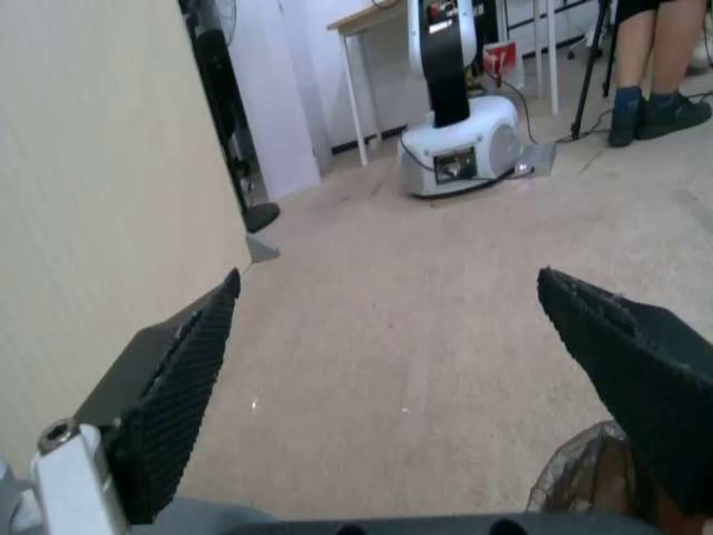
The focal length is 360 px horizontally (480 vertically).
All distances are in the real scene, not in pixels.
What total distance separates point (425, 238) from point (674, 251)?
72.9 cm

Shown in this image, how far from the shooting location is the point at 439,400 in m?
0.79

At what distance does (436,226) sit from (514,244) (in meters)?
0.35

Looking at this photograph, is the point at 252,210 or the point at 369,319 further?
the point at 252,210

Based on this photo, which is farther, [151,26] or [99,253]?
[151,26]

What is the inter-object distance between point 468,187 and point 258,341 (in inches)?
39.71

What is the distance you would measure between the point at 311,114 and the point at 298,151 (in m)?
0.43

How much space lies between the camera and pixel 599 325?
92 mm

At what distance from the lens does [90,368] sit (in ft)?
3.29

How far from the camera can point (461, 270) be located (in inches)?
45.44

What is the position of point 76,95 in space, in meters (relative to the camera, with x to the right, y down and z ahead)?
(-0.794, -0.373, 1.012)

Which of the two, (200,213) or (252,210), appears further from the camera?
(252,210)

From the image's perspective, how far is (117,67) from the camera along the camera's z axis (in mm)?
1149

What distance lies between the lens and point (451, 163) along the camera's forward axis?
1.57 m

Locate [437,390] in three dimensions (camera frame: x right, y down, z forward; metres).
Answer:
(0.178, 0.200, 0.812)

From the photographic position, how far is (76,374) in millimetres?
959

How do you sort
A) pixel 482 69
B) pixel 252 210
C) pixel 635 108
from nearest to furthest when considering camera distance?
1. pixel 635 108
2. pixel 252 210
3. pixel 482 69

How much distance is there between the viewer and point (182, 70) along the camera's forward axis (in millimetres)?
1424

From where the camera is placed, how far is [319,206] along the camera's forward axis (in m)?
2.17

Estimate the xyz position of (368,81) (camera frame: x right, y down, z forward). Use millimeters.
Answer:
(88, -1075, 2738)

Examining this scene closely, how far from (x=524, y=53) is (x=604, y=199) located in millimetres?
2401

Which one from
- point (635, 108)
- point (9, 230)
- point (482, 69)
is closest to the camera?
point (9, 230)

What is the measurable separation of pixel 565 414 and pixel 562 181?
0.96 m
